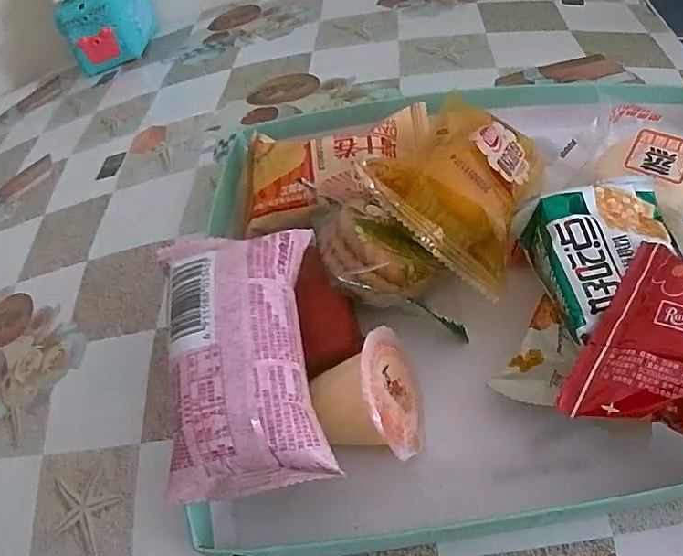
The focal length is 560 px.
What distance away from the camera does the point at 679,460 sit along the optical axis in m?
0.179

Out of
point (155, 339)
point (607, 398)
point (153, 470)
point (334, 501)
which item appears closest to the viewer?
point (607, 398)

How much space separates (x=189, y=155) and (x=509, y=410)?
0.270 m

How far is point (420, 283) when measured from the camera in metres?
0.225

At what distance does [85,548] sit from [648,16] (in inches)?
21.17

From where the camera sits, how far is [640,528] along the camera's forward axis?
16.9cm

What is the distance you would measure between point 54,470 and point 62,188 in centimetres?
22.6

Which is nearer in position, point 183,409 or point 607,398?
point 607,398

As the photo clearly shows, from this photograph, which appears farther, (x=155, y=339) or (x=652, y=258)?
(x=155, y=339)

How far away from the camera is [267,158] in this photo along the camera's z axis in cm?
27.9

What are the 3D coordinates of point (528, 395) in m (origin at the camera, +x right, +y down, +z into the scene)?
(0.069, 0.043, 0.196)

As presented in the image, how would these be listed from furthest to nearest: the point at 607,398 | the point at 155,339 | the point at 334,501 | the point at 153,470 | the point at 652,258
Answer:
the point at 155,339 > the point at 153,470 > the point at 334,501 > the point at 652,258 > the point at 607,398

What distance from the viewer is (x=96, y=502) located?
0.754 ft

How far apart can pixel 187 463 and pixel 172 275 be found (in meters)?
0.071

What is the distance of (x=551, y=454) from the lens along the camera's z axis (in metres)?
0.195

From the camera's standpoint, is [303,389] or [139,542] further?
[139,542]

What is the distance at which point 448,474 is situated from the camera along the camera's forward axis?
0.199 meters

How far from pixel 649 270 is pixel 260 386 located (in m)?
0.138

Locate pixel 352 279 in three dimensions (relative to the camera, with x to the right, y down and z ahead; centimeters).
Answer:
(0.4, 0.1, 21.8)

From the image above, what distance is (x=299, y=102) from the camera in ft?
1.236

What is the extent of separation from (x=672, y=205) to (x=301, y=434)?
0.178 m

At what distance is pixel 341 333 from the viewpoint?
0.716 feet

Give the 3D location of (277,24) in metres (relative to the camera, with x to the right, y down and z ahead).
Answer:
(-0.071, -0.230, 0.474)
